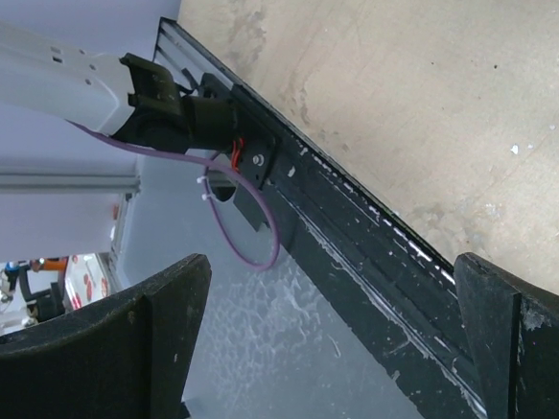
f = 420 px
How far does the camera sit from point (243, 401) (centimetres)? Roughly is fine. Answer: 55 centimetres
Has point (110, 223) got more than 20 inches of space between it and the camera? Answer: yep
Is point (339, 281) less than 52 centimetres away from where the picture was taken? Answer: yep
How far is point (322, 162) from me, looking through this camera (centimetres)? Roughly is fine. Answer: 42 centimetres
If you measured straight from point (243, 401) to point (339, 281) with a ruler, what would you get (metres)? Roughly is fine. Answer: 0.26 metres
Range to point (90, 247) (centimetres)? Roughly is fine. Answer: 111 centimetres
